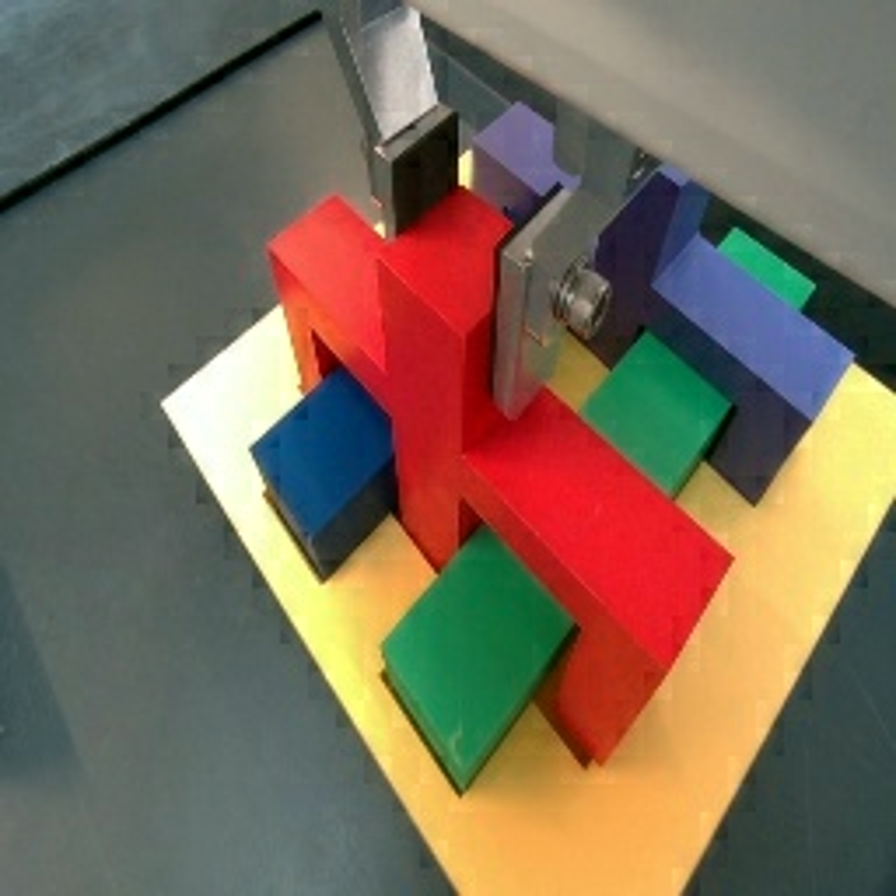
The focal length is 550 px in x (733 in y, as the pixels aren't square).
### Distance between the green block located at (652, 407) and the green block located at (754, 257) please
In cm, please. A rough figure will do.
8 cm

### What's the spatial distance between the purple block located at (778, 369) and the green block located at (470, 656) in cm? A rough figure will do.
My estimate is 13 cm.

